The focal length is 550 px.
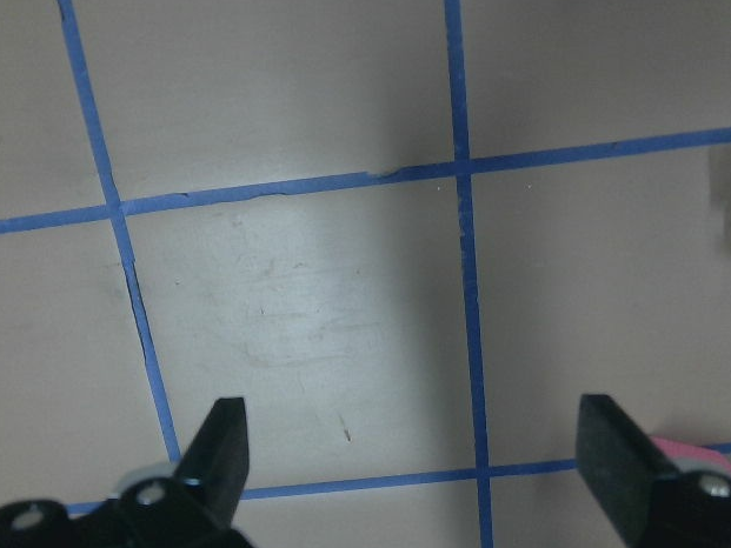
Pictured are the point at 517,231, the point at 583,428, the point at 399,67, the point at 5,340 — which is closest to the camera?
the point at 583,428

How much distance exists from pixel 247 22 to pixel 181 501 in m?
0.32

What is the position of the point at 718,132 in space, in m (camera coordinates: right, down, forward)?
(0.231, -0.093, 0.355)

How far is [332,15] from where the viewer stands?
341 mm

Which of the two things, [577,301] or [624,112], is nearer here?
[624,112]

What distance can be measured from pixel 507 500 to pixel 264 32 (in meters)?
0.39

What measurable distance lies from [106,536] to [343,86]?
1.013ft

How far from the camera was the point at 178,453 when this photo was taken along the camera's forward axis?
435mm

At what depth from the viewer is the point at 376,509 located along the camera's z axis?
1.464ft

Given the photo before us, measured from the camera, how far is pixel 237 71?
35.2cm

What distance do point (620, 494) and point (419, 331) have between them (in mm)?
284

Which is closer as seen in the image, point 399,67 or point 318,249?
point 399,67

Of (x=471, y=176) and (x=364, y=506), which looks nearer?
(x=471, y=176)

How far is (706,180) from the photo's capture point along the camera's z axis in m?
0.36

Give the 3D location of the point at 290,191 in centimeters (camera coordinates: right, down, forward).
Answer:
(-5.1, -5.6, 37.3)

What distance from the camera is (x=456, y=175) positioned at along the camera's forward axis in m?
0.37

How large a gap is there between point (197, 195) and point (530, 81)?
0.23 meters

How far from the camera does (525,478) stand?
0.43 metres

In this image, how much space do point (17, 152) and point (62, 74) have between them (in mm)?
62

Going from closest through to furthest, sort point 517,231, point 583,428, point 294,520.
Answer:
point 583,428 → point 517,231 → point 294,520

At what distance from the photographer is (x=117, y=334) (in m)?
0.41

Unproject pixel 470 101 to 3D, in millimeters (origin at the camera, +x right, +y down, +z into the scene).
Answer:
(67, -111, 354)

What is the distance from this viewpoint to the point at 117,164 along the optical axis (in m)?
0.37
